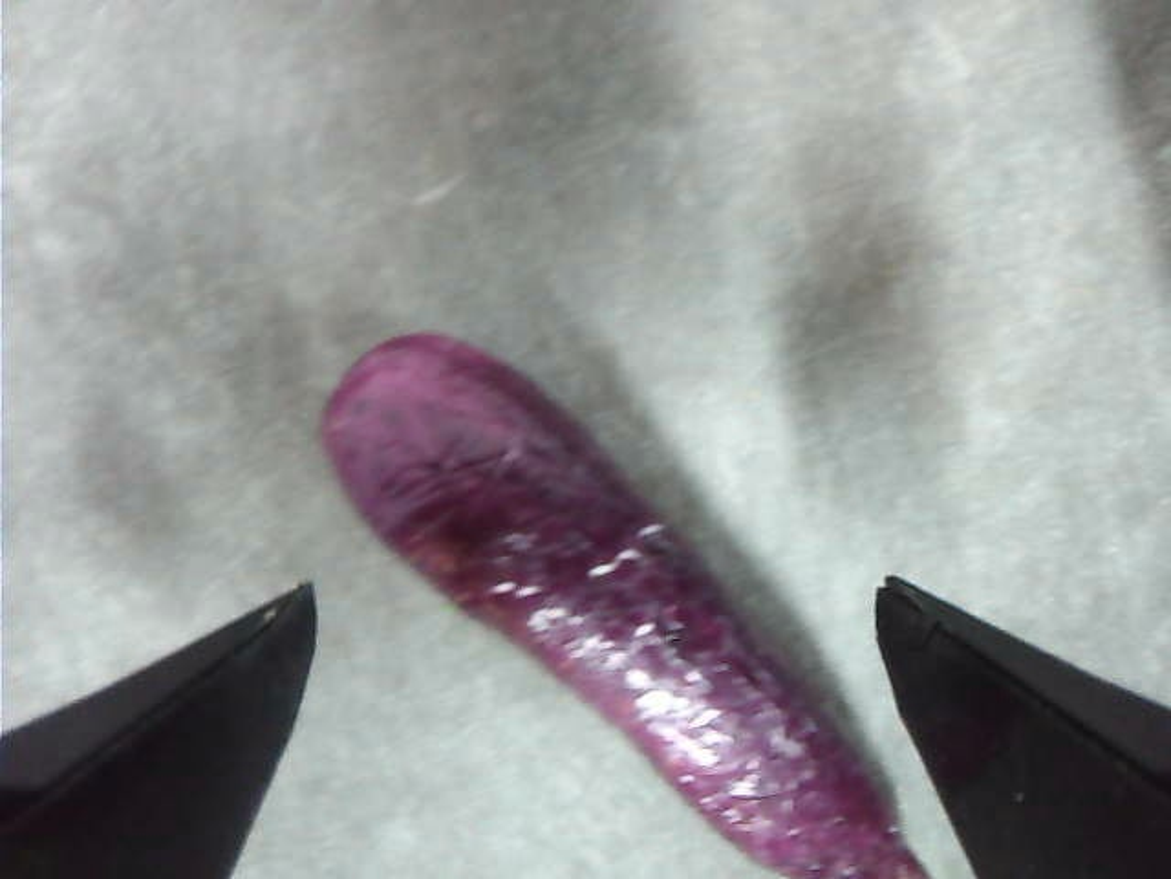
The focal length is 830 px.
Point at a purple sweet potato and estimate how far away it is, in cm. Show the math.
Position in the image: (465, 467)
Edge pixels: (577, 691), (695, 555)
Size in pixels = √((695 − 577)² + (691 − 555)²) = 180 px
Real size ≈ 3.0 cm
Depth = focal length × real size / size in pixels = 830 × 3.0 / 180 = 13.8 cm
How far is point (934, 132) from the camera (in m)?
0.17
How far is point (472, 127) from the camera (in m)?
0.17
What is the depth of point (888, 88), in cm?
17.3
